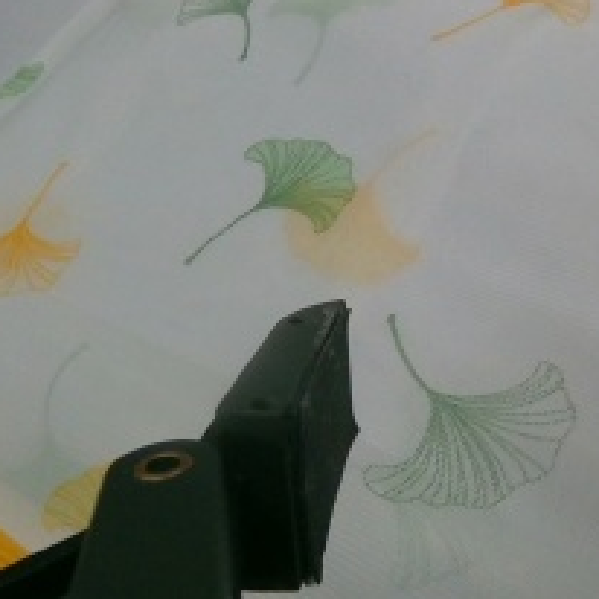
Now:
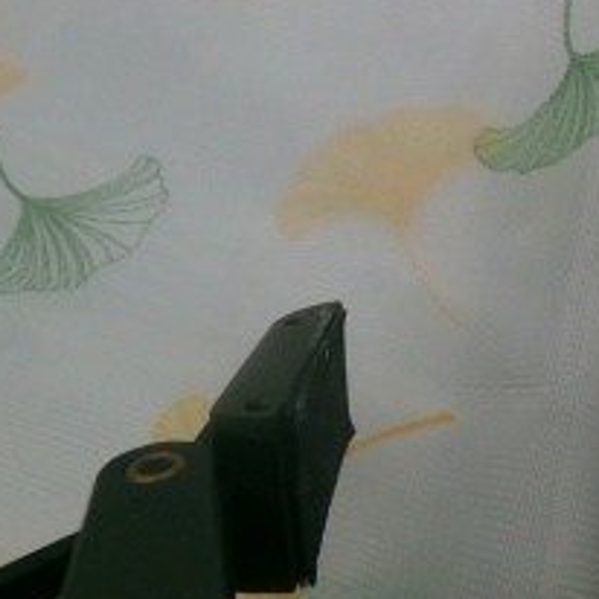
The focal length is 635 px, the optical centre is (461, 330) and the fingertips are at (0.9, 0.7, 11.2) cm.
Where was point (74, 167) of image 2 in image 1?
[478, 365]
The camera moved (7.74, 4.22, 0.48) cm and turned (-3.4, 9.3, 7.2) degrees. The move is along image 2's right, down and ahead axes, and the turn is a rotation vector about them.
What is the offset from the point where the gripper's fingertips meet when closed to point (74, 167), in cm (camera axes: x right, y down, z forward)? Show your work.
Match in image 1: (478, 365)
Lens distortion: small
With the camera's turn undone = (478, 365) rotated by (3.4, -9.3, -7.2) degrees = (377, 332)
Disparity in x = 377 - 74 = 303 px
Pixels from centre = 377 - 461 = -84 px
Depth = (focal length * move right - pixels from centre * move ahead) / disparity = (635 * 7.74 - (-84) * 0.48) / 303 = (4914.9 - (-40.32)) / 303 = 4955.22 / 303 = 16.4 cm
Right of the camera = (x - centre x) * depth / focal length = (74 - 461) * 16.4 / 635 = -10.0 cm
Down from the camera = (y - centre y) * depth / focal length = (167 - 330) * 16.4 / 635 = -4.2 cm
Offset = (right, down, depth) - fingertips = (-10.0, -4.2, 16.4) - (0.9, 0.7, 11.2) = (-10.9, -4.9, 5.2) cm
Between the fingers? no
